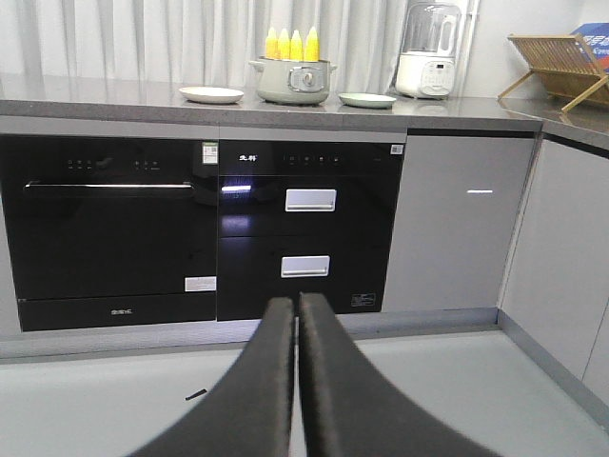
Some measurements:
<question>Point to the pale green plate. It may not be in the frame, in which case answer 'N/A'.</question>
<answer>(368,100)</answer>
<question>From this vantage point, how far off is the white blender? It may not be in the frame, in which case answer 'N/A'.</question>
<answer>1.88 m</answer>
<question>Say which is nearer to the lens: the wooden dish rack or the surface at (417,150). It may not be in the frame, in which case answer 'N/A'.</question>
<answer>the surface at (417,150)</answer>
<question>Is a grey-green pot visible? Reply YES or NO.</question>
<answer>YES</answer>
